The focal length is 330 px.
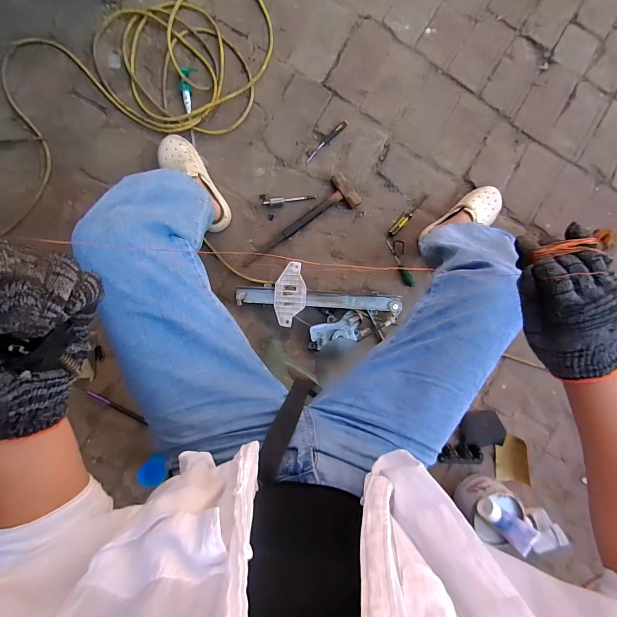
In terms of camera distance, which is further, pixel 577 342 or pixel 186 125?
pixel 186 125

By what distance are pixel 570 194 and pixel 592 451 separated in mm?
959

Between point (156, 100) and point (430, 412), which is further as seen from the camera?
point (156, 100)

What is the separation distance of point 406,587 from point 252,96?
41.52 inches

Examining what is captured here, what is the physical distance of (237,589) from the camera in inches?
7.57

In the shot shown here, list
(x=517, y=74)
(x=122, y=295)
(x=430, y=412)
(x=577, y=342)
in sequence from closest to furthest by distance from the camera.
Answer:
1. (x=577, y=342)
2. (x=122, y=295)
3. (x=430, y=412)
4. (x=517, y=74)

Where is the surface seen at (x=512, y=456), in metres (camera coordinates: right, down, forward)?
(0.598, 0.433, 0.963)

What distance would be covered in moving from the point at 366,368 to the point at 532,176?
2.838ft

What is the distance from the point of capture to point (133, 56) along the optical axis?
0.883 m

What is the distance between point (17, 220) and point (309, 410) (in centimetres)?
95.1

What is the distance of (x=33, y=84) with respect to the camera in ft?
2.845

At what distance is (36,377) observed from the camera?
0.729 feet

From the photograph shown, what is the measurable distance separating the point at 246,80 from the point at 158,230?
0.655 metres

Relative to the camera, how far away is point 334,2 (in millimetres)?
923

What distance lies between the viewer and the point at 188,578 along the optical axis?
210mm

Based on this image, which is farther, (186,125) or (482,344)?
(186,125)

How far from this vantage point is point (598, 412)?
328 millimetres

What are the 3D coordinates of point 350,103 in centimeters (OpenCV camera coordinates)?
(11.9, -58.0, 92.9)

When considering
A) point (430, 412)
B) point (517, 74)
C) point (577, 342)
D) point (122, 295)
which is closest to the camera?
point (577, 342)

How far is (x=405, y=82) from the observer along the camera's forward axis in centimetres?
94.5

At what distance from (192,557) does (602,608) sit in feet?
1.037

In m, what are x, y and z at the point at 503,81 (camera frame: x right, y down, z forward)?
(0.575, -0.672, 0.970)

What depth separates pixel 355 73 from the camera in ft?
3.067
